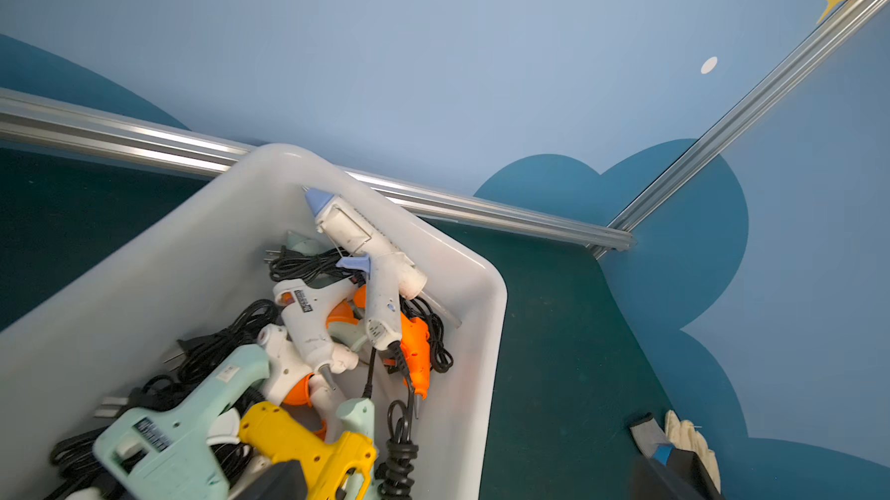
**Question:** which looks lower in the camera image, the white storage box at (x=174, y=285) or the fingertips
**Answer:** the fingertips

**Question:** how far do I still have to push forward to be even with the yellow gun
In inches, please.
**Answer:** 5

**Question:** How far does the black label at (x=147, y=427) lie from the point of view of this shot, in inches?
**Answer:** 9

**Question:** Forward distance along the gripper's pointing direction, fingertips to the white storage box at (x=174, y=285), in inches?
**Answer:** 7

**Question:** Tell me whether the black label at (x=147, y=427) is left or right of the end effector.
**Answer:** left

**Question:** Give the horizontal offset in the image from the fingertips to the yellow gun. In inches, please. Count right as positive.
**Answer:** -6

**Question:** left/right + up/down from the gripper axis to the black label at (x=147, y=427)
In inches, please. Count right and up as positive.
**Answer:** [-9, -4]

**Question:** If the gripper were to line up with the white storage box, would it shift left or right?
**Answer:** left

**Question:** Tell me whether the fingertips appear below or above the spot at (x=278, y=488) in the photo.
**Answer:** above

